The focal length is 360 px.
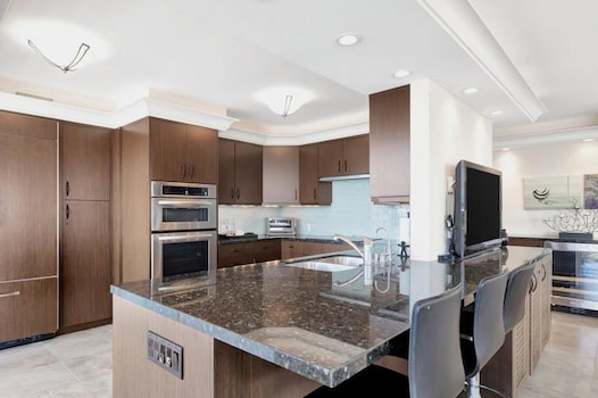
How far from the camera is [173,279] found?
176 cm

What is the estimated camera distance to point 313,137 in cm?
513

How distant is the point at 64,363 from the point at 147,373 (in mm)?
2162

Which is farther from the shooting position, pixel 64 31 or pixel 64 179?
pixel 64 179

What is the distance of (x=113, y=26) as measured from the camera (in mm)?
2389

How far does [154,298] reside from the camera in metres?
1.35

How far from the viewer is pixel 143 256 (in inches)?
138

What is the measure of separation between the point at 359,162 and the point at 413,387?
3901mm

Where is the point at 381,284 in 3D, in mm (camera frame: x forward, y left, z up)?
(1760, -393, -415)

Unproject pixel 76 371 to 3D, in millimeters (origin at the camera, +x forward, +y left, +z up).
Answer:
(2734, 1772, -1373)

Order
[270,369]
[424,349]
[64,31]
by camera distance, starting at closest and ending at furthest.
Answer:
[424,349] → [270,369] → [64,31]

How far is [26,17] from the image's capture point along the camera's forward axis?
2.25 m

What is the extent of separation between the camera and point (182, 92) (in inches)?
145

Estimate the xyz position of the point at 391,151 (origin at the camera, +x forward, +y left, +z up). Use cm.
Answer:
(295, -73, 37)

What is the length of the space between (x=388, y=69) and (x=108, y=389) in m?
2.98

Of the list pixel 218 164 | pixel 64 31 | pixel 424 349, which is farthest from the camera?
pixel 218 164

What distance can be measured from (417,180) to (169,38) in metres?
2.07

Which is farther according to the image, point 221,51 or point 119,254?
point 119,254

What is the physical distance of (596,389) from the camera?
8.82 feet

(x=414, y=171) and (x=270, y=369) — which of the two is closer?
(x=270, y=369)

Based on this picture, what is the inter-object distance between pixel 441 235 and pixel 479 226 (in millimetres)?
453

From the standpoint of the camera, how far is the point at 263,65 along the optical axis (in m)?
3.08

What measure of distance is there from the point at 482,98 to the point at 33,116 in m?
4.08
